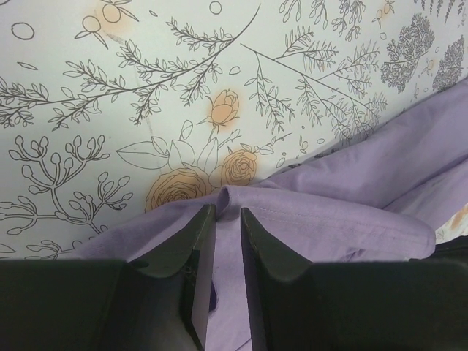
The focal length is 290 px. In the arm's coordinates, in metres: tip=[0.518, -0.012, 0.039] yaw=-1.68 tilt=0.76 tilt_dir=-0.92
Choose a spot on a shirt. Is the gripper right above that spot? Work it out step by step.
Shirt: pixel (336, 220)
Spot straight below the gripper: (222, 210)
Error right in the picture ≈ 0.077 m
Error up in the picture ≈ -0.023 m
Picture right, in the arm's axes = (cos(yaw), sin(yaw)) = (cos(-1.68), sin(-1.68)) = (-0.109, -0.994)
Picture up, in the arm's axes = (-sin(yaw), cos(yaw)) = (0.994, -0.109)
Move = error right * picture right + error up * picture up = 0.077 * (-0.109, -0.994) + (-0.023) * (0.994, -0.109) = (-0.031, -0.074) m
Goal = tip + move = (0.518, -0.012) + (-0.031, -0.074) = (0.487, -0.086) m
Distance to move = sqrt((-0.031)^2 + (-0.074)^2) = 0.080 m
Lined up (within 0.02 m)? 0.080 >= 0.02, so no
